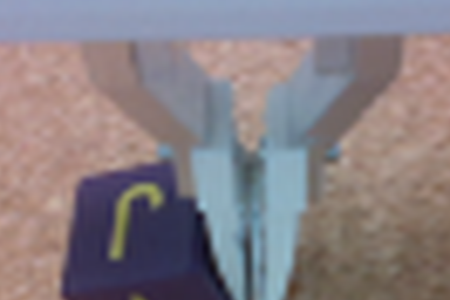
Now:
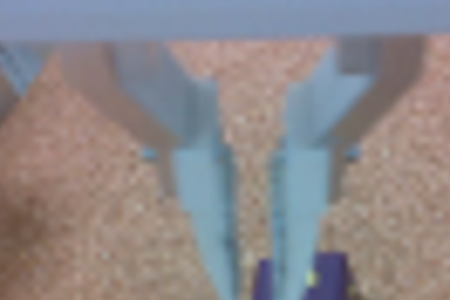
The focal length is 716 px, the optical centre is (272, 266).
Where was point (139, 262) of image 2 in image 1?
out of view
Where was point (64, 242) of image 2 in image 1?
out of view
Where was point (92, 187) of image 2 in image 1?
out of view
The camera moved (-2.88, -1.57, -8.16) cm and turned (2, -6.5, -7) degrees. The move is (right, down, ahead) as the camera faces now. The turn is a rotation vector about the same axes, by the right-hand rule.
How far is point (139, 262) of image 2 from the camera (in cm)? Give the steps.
Match in image 1: out of view, so can't triangulate
Depth ~ 33.8 cm
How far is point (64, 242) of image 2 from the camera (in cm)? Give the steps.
Match in image 1: out of view, so can't triangulate
Depth ~ 36.2 cm
